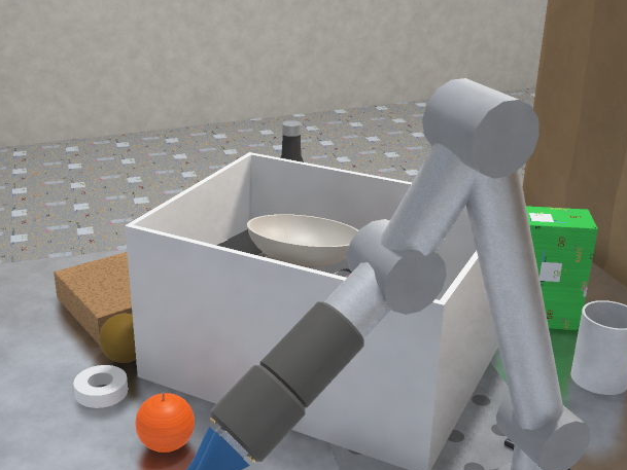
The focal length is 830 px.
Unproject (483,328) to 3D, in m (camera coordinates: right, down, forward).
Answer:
(0.212, 0.117, 1.053)

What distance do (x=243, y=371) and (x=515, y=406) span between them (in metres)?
0.335

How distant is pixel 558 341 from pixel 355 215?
1.109ft

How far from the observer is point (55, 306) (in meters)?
1.253

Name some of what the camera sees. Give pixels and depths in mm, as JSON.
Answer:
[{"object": "bowl", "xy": [302, 235], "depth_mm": 1111}, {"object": "mug", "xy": [605, 347], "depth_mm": 1058}, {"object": "box", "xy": [563, 260], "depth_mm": 1181}]

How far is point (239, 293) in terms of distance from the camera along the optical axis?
958mm

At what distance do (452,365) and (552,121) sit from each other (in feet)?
2.442

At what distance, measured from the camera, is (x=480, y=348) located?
3.483 feet

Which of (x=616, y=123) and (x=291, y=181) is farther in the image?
(x=616, y=123)

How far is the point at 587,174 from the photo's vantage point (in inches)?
57.07

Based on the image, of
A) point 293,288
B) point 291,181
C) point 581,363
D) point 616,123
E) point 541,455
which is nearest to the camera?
point 541,455

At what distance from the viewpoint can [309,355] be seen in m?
0.688

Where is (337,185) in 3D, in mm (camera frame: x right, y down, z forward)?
(34, -70, 1190)

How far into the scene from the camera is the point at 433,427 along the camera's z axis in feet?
3.004

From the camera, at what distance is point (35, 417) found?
1.012 metres

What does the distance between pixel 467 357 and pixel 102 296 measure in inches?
20.70

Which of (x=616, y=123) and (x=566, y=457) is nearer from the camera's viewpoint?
(x=566, y=457)

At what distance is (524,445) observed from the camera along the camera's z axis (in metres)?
0.829
